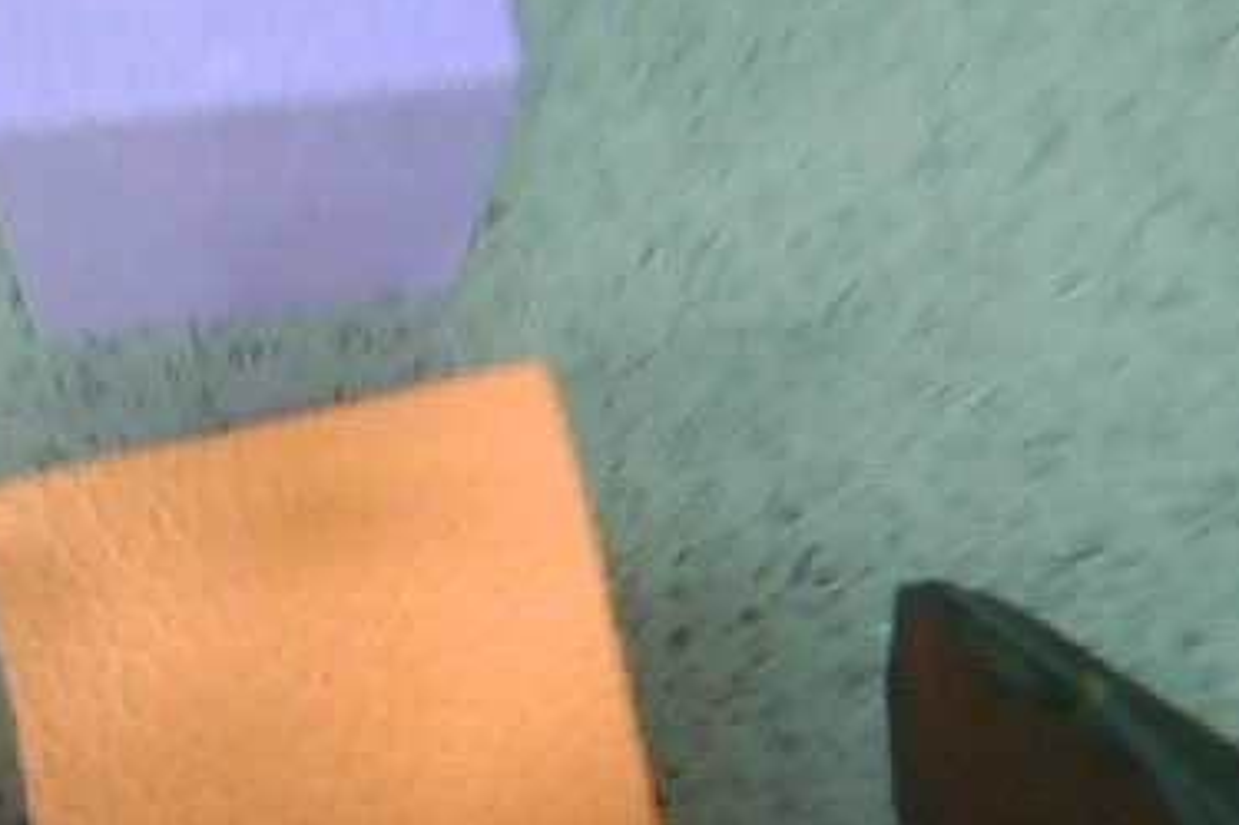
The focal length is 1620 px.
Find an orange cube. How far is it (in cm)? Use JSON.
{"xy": [339, 780], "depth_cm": 14.9}
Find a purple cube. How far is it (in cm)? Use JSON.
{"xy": [243, 44], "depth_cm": 17.8}
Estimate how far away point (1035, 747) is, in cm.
9.5
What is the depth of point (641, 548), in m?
0.223
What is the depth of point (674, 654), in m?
0.218
